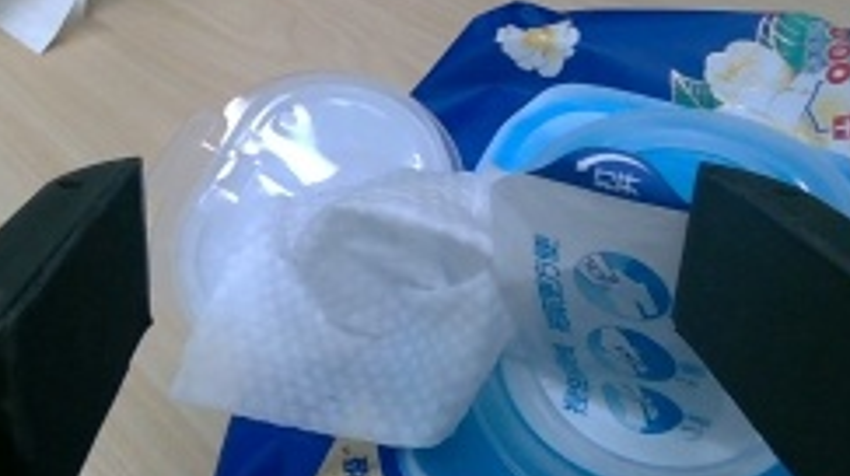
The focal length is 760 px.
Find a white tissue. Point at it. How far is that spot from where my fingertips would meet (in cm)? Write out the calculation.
Where the fingertips would meet: at (398, 191), depth: about 11.2 cm
White tissue: at (351, 327), depth: about 15.0 cm
Forward = object depth - fingertip depth = 15.0 - 11.2 = 3.8 cm
Right of the fingertips: about -0.6 cm
Down from the fingertips: about 2.9 cm
Distance = sqrt(forward^2 + right^2 + down^2) = sqrt(3.8^2 + (-0.6)^2 + 2.9^2) = 4.8 cm
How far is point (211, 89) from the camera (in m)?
0.297
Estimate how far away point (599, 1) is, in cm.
32.3
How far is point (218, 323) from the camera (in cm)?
15.4
